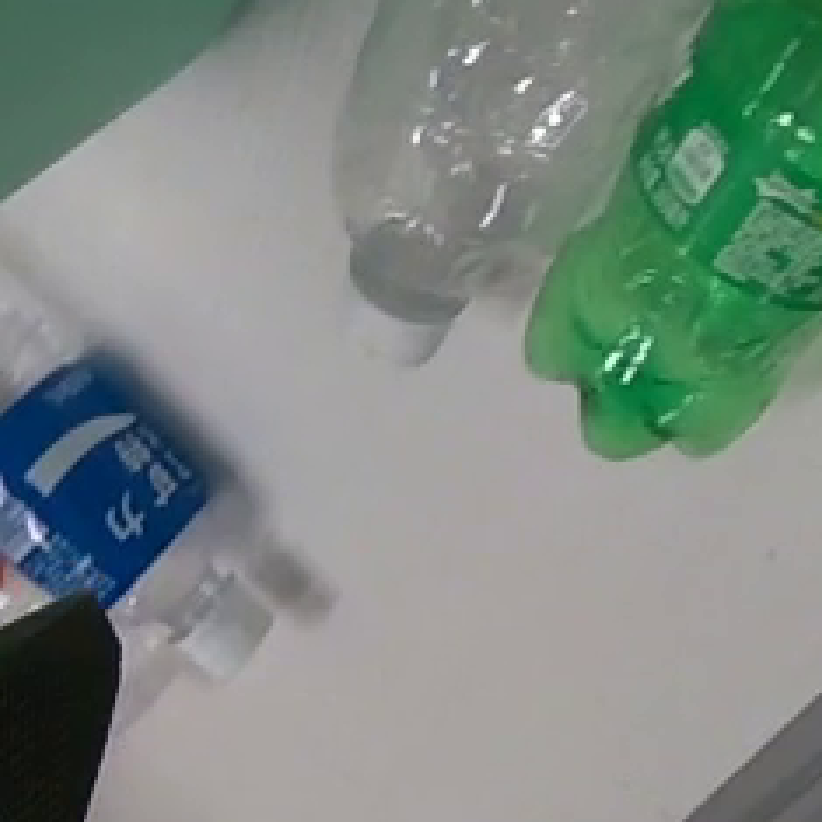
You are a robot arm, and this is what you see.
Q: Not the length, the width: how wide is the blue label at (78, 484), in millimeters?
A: roughly 69 mm
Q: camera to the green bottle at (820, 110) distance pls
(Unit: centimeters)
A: roughly 25.9 cm
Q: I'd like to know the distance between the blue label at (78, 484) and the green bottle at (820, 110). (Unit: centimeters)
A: roughly 28.8 cm
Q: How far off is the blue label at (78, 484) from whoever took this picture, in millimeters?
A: roughly 444 mm
